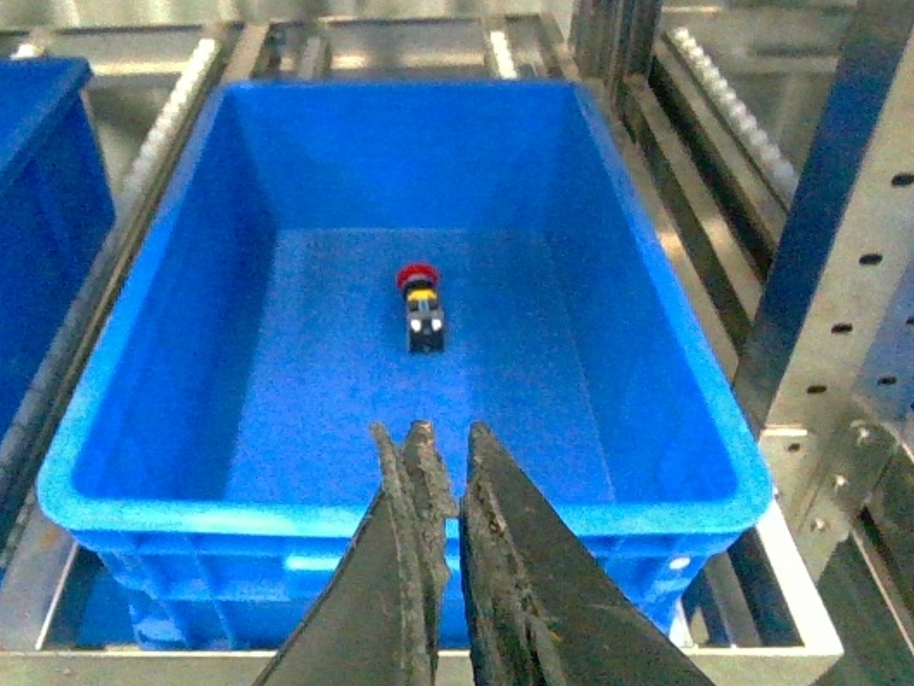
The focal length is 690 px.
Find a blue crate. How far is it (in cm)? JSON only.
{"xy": [211, 462], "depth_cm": 51.1}
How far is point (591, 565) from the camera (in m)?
0.07
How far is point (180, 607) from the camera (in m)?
0.36
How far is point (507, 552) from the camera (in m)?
0.07
